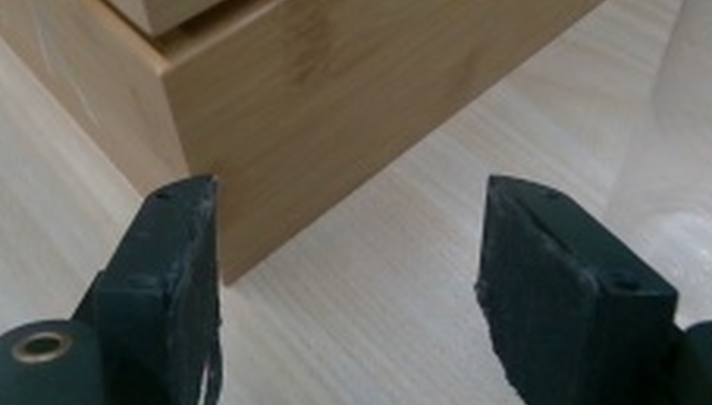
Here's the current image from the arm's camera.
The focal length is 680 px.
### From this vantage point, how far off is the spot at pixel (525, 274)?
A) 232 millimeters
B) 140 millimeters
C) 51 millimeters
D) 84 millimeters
D) 84 millimeters

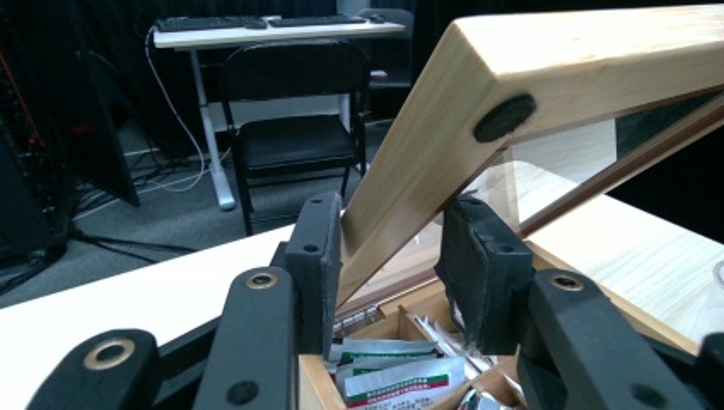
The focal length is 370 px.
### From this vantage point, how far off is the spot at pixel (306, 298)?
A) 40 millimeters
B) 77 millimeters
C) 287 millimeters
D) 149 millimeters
B) 77 millimeters

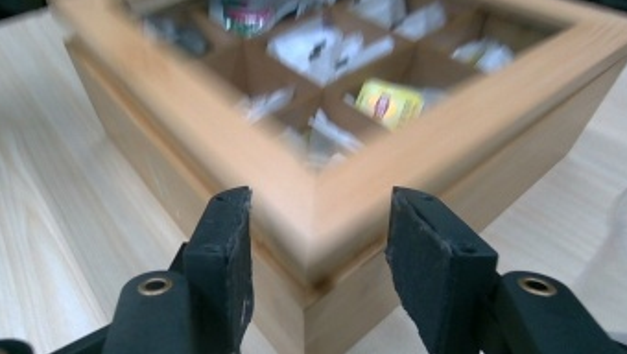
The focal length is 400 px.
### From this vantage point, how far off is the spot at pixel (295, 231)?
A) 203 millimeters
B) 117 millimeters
B) 117 millimeters

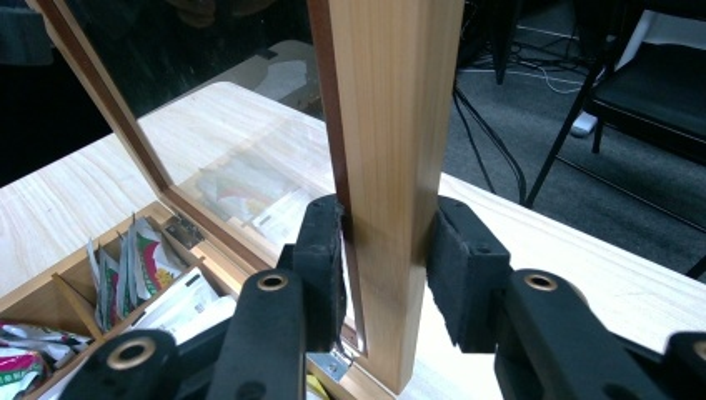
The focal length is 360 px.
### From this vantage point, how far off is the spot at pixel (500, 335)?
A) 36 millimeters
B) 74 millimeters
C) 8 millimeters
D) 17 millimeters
B) 74 millimeters

